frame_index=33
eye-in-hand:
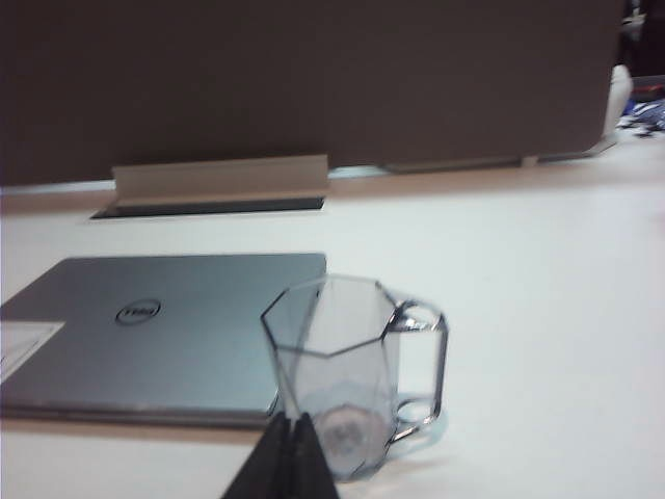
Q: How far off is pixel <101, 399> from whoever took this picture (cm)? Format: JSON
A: {"answer_cm": 34.8}
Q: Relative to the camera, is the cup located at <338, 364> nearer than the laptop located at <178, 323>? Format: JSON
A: {"answer": true}
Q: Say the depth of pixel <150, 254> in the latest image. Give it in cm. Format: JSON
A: {"answer_cm": 60.7}
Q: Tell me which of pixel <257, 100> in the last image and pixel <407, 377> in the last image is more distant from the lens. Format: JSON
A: {"answer": "pixel <257, 100> in the last image"}
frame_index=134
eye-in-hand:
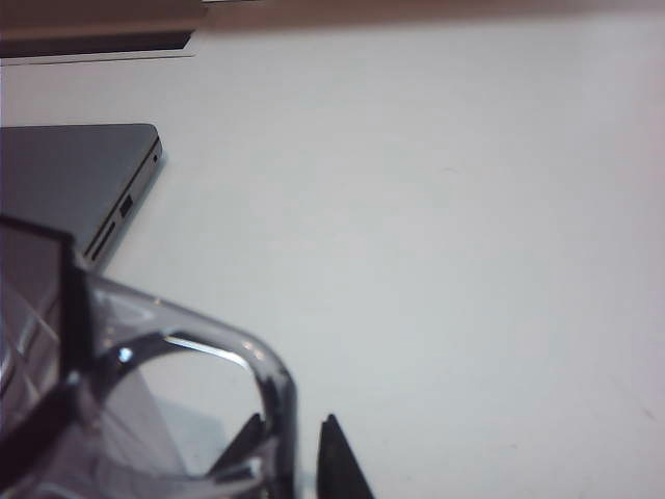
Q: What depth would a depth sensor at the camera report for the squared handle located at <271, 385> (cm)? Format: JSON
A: {"answer_cm": 17.3}
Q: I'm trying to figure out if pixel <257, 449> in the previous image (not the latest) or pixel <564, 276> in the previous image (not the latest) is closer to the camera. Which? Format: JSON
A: {"answer": "pixel <257, 449> in the previous image (not the latest)"}
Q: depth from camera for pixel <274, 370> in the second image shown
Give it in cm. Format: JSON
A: {"answer_cm": 17.6}
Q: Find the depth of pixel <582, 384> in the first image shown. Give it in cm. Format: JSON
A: {"answer_cm": 34.3}
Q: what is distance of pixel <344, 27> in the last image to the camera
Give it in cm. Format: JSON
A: {"answer_cm": 44.4}
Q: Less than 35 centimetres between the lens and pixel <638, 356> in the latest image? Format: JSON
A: {"answer": true}
